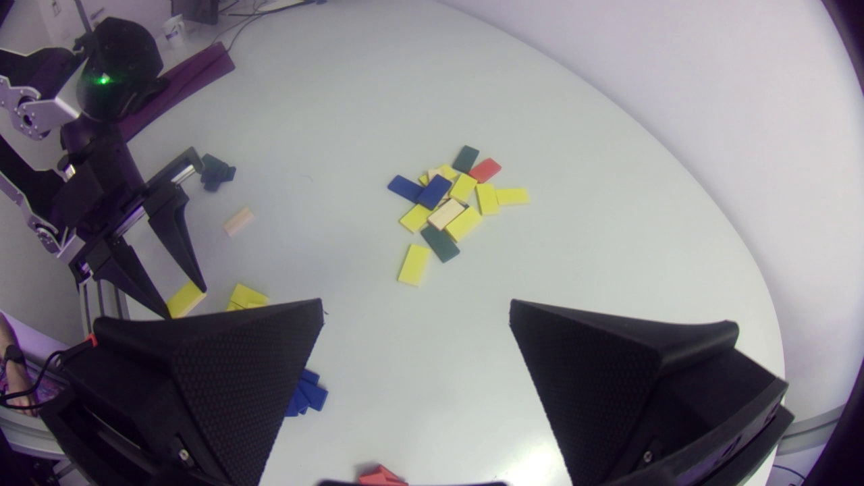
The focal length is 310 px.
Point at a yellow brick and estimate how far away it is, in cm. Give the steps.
Location: (418, 252)
Edges: (407, 283), (420, 246)
Apparent size = √((420 - 407)² + (283 - 246)²) = 39 px
Real size ≈ 4.0 cm
Depth = focal length · real size / apparent size = 310 · 4.0 / 39 = 31.8 cm
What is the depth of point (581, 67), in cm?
52.8
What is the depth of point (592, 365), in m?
0.061
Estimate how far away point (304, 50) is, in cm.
52.4
